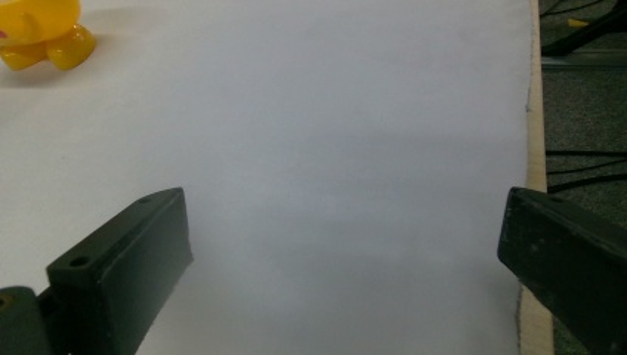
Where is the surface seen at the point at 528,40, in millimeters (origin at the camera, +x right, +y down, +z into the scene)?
(120, -76, 177)

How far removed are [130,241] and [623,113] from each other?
54.88 inches

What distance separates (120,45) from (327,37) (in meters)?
0.19

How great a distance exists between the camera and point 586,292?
6.3 centimetres

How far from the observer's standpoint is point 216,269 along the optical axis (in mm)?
134

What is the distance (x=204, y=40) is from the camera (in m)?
0.25

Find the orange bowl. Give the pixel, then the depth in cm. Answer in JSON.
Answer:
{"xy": [40, 33], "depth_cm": 24.5}

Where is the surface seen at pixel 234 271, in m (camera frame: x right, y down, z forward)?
(-0.032, 0.039, 0.132)

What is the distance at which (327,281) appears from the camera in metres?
0.12

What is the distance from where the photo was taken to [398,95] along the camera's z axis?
0.17 metres

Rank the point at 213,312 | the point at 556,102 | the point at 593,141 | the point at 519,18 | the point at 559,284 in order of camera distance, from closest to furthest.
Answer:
the point at 559,284 < the point at 213,312 < the point at 519,18 < the point at 593,141 < the point at 556,102

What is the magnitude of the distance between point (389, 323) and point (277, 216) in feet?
0.21

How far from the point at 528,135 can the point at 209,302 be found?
153 mm

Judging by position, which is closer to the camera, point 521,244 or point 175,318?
point 521,244

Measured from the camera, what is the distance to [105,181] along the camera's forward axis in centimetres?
17.9

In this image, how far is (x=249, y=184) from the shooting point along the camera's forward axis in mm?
157

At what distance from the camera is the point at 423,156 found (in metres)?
0.15

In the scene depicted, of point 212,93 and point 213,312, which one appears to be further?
point 212,93
